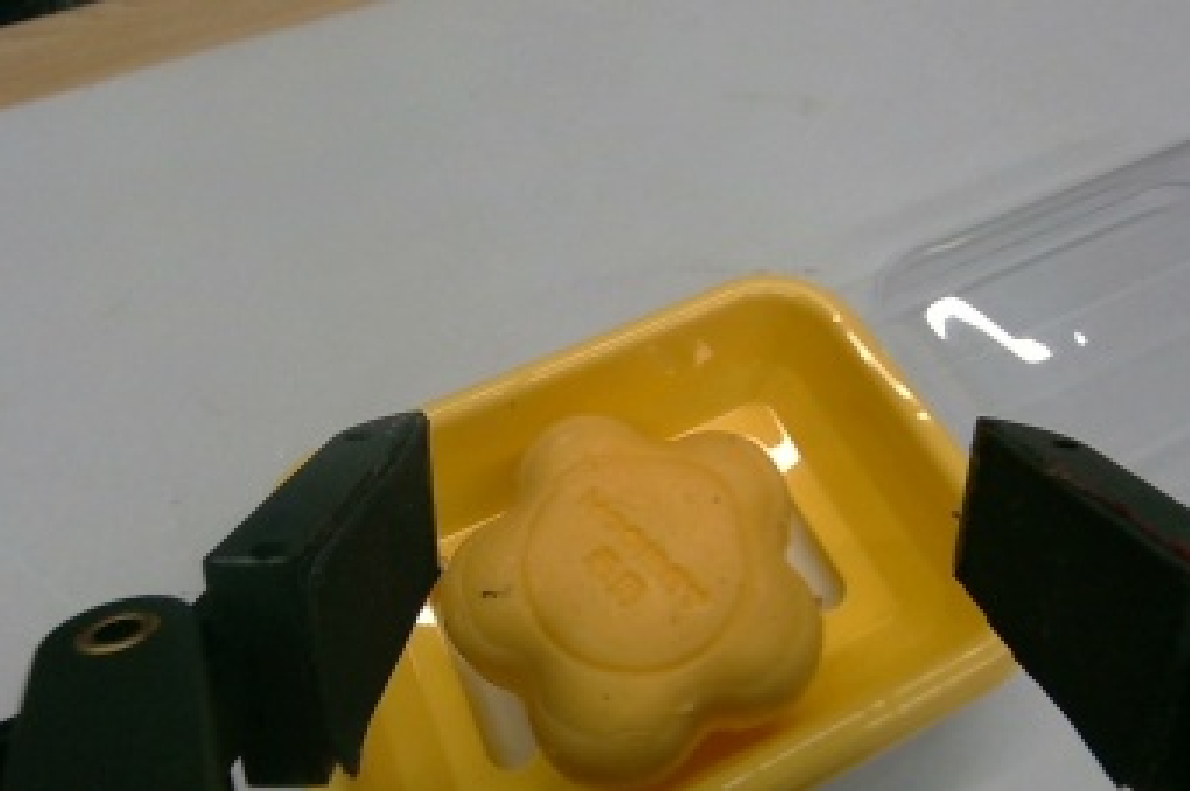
Out of the flower-shaped yellow soap and the yellow soap dish, which is closer in?
flower-shaped yellow soap
Determine the physical width of the flower-shaped yellow soap. In inches, please. Leave out the unit.
2.3
